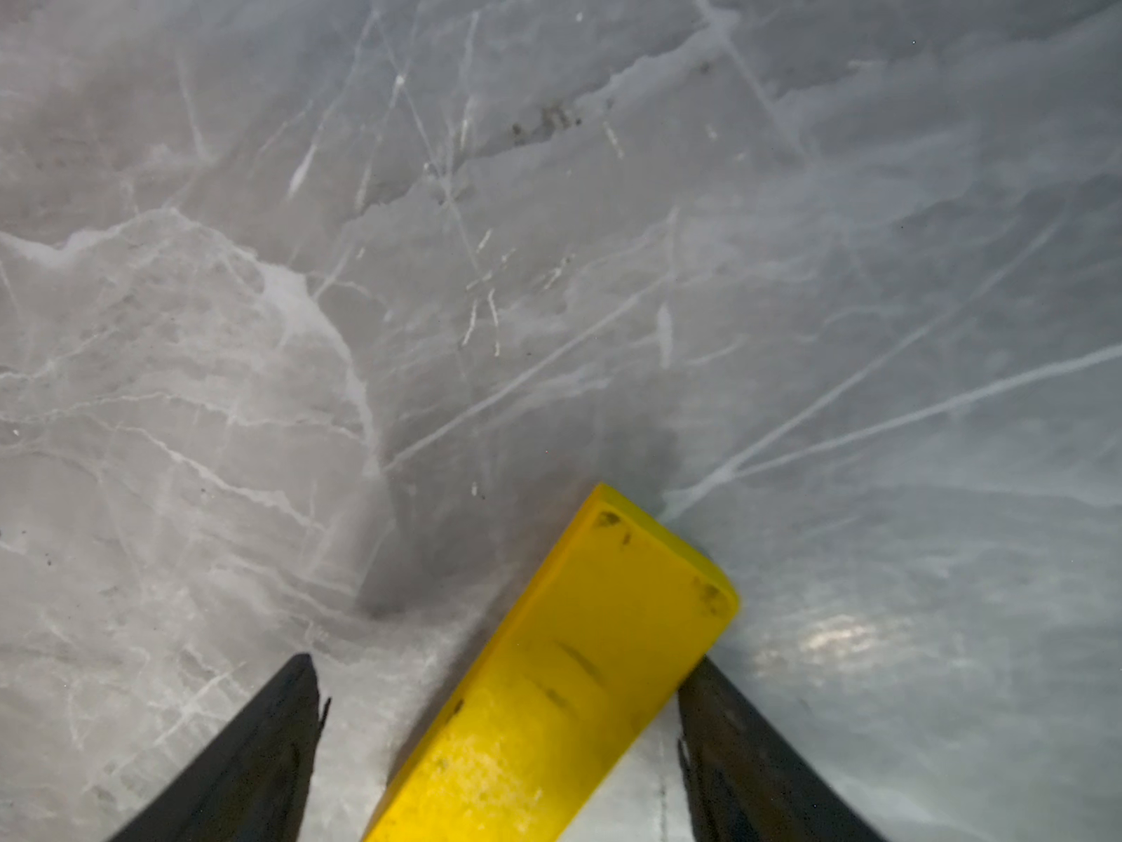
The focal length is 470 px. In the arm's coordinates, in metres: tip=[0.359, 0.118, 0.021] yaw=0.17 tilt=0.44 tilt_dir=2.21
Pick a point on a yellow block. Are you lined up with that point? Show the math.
Yellow block: at (626, 606)
Spot straight below the gripper: (500, 680)
Error right in the image ≈ 0.024 m
Error up in the image ≈ 0.019 m
Image right, in the arm's axes = (cos(yaw), sin(yaw)) = (cos(0.17), sin(0.17)) = (0.986, 0.169)
Image up, in the arm's axes = (-sin(yaw), cos(yaw)) = (-0.169, 0.986)
Move = error right · image right + error up · image up = 0.024 · (0.986, 0.169) + 0.019 · (-0.169, 0.986) = (0.020, 0.023) m
Target = tip + move = (0.359, 0.118) + (0.020, 0.023) = (0.379, 0.141) m
Distance to move = √(0.020² + 0.023²) = 0.030 m
Lined up (within 0.02 m)? 0.030 ≥ 0.02, so no
